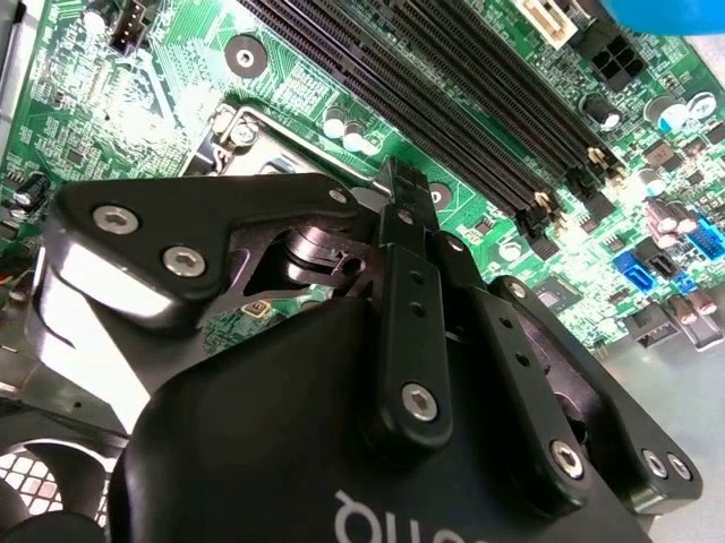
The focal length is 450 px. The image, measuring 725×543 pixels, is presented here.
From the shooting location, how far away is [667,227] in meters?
0.151

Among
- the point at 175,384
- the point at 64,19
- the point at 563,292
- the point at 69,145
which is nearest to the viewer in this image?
the point at 175,384

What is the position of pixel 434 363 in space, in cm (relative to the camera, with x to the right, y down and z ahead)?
(1.3, 1.6, 7.9)

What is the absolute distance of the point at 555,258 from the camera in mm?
177

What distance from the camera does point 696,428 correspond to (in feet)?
0.615

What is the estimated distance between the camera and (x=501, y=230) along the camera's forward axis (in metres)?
0.168

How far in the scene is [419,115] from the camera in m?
0.134

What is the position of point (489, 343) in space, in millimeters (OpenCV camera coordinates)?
(27, 15, 93)

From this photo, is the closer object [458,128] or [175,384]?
[175,384]

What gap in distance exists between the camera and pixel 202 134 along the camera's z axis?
0.144 meters

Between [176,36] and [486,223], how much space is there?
0.117 m

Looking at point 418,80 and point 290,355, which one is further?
point 418,80

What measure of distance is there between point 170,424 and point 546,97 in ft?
0.415

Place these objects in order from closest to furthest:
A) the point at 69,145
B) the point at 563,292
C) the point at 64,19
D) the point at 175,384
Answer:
the point at 175,384 < the point at 64,19 < the point at 69,145 < the point at 563,292

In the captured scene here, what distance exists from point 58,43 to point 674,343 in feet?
0.840

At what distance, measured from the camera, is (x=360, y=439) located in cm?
6.7

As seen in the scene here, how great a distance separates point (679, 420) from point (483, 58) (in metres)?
0.179

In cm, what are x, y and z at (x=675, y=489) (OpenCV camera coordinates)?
(6.2, 4.3, 8.7)

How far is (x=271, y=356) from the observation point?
0.071 meters

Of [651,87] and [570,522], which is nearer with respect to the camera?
[570,522]

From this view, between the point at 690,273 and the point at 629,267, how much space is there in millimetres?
33

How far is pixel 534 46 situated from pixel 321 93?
0.205 feet

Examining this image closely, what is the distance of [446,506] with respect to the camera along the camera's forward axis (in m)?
0.064
